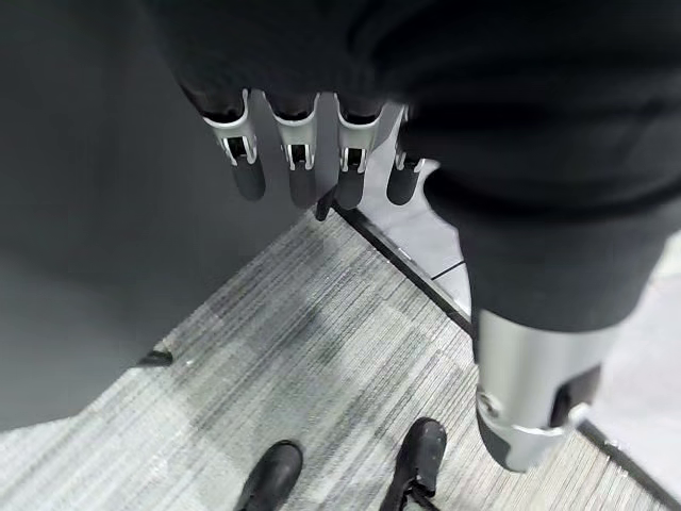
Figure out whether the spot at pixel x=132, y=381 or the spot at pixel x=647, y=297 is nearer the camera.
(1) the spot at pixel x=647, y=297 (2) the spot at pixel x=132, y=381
1
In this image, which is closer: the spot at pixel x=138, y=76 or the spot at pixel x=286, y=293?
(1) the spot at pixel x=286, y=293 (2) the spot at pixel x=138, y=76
2
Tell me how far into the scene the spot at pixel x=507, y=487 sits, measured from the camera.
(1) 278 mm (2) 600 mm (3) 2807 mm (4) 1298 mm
2
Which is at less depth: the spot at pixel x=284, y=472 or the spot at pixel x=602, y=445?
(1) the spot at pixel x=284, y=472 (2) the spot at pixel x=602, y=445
1
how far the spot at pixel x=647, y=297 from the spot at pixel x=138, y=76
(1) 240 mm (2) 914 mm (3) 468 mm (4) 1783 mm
3
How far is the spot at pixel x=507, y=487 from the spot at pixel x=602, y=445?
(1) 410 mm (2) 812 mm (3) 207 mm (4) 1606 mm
3
